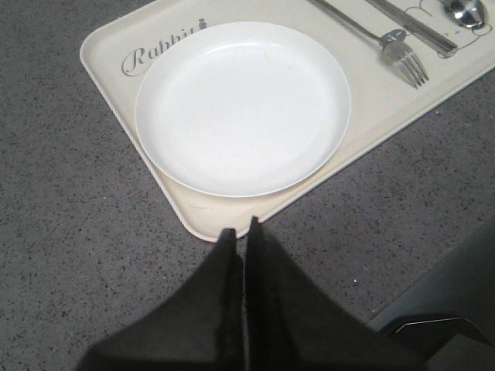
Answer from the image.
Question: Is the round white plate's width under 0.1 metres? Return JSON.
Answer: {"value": false}

